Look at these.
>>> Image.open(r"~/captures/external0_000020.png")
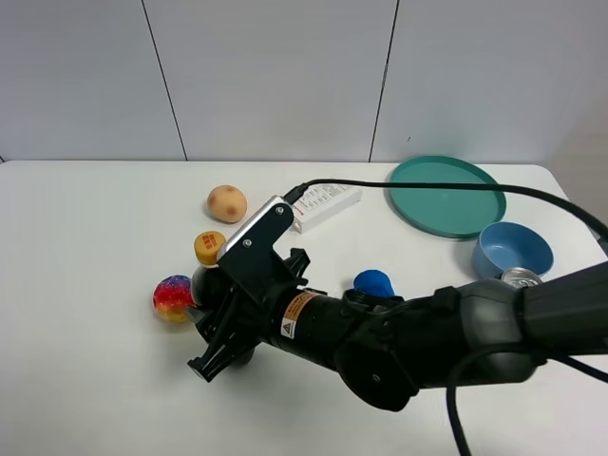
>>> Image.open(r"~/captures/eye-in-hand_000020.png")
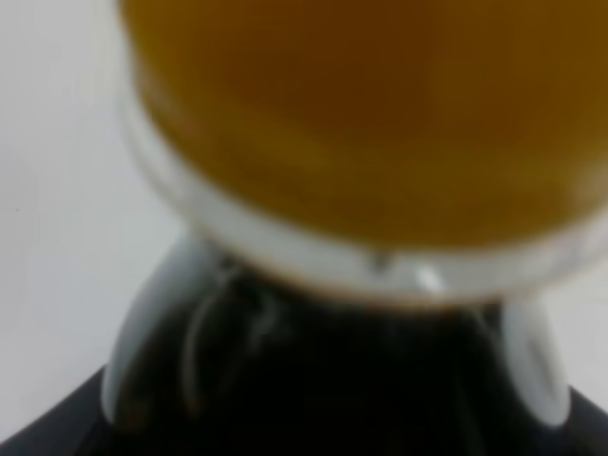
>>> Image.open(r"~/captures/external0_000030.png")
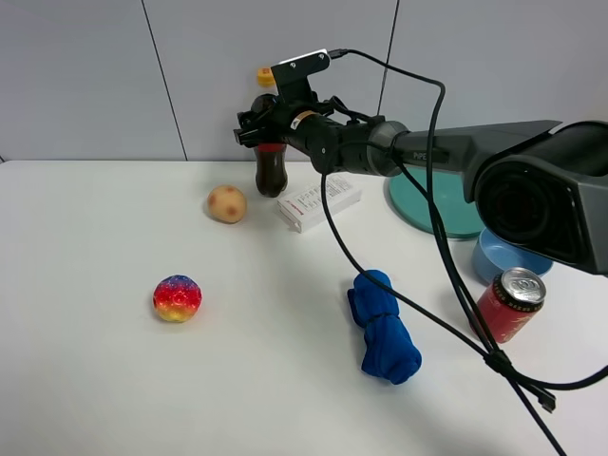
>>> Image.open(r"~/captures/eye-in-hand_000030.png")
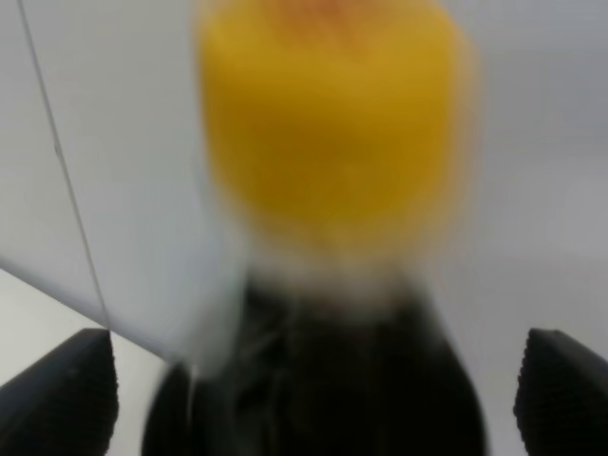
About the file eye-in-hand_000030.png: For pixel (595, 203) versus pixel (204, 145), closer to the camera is pixel (595, 203).
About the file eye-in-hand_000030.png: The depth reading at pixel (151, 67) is 0.234m.
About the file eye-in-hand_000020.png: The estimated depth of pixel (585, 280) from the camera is 0.300m.
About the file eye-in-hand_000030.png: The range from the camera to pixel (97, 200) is 0.304m.
